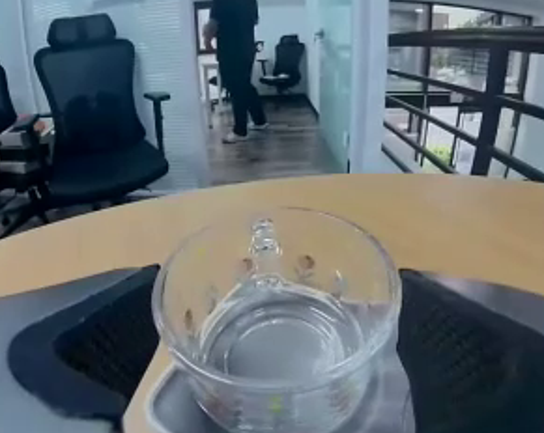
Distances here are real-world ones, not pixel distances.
[INFO] distance from the spot at 417,88 to the spot at 430,131: 0.78 meters
[INFO] the spot at 281,73 depth estimate: 3.81 meters
[INFO] camera depth of the spot at 430,131: 4.26 meters
[INFO] the spot at 214,103 camera range: 3.83 meters
[INFO] the spot at 129,40 depth value: 1.20 meters
[INFO] sensor-to-spot at 285,161 distance: 2.23 meters
